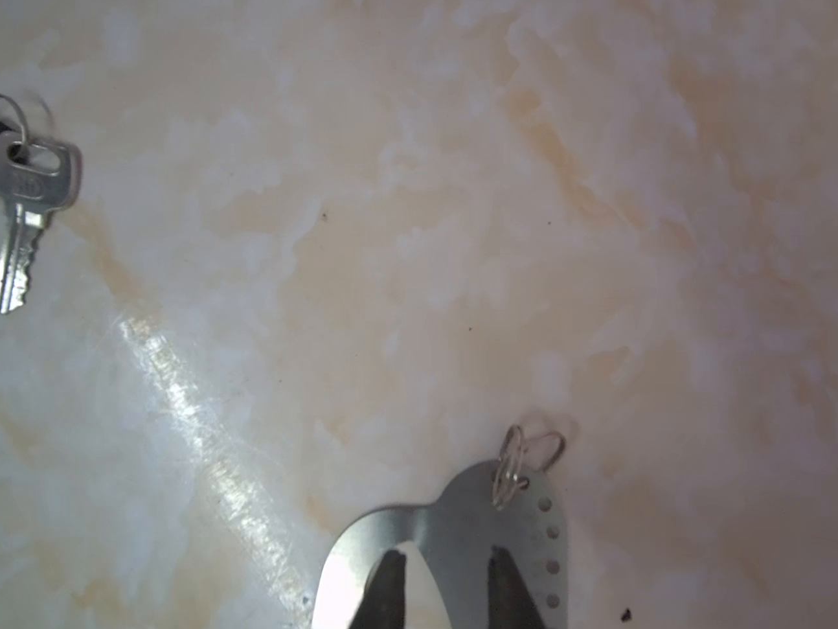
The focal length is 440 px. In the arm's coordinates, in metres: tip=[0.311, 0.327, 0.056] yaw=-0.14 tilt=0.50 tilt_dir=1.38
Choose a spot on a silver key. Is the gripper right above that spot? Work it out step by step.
Silver key: at (35, 185)
Where the gripper would land: (435, 496)
Gap right in the image ≈ -0.125 m
Gap up in the image ≈ 0.093 m
Image right, in the arm's axes = (cos(yaw), sin(yaw)) = (cos(-0.14), sin(-0.14)) = (0.990, -0.140)
Image up, in the arm's axes = (-sin(yaw), cos(yaw)) = (0.140, 0.990)
Move = gap right × image right + gap up × image up = -0.125 × (0.990, -0.140) + 0.093 × (0.140, 0.990) = (-0.111, 0.110) m
Target = tip + move = (0.311, 0.327) + (-0.111, 0.110) = (0.200, 0.437) m
Length of the move = √((-0.111)² + 0.110²) = 0.156 m
Lined up (within 0.02 m)? 0.156 ≥ 0.02, so no
